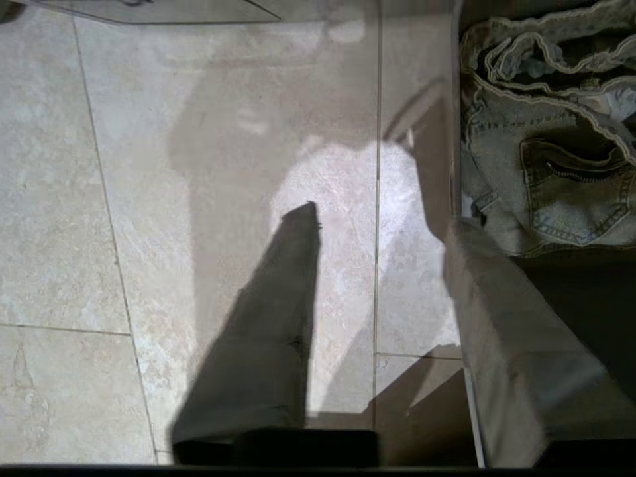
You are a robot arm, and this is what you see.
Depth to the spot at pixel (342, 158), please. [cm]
49.3 centimetres
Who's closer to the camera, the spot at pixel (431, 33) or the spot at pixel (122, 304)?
The spot at pixel (431, 33)
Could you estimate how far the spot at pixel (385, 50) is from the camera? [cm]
45.0 centimetres
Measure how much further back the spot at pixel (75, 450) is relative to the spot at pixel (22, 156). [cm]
14.1 centimetres
